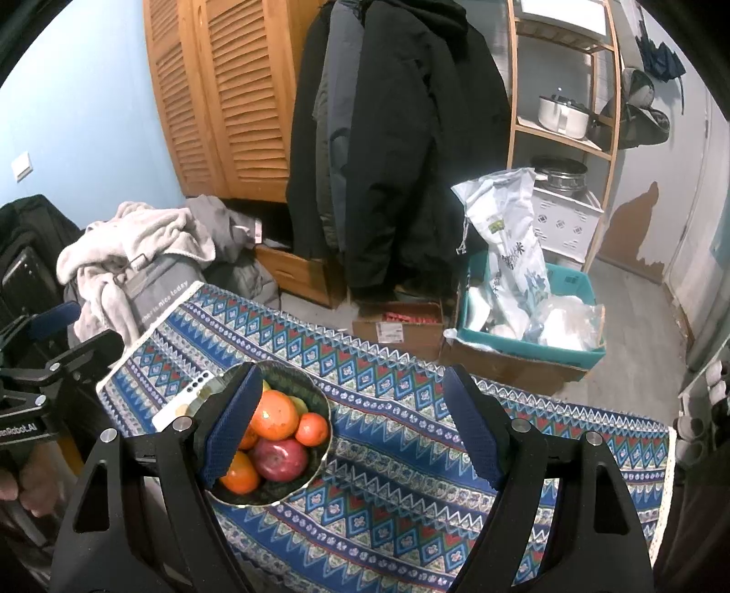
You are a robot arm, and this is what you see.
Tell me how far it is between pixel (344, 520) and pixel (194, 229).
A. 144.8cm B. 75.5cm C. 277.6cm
B
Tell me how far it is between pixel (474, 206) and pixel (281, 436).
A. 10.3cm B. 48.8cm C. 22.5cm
B
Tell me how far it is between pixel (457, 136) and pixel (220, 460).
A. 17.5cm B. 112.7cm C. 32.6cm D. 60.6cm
D
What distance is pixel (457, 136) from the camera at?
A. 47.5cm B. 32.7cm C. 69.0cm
A
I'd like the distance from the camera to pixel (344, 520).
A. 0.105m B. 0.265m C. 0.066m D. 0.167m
B
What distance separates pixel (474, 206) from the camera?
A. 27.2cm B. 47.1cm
B
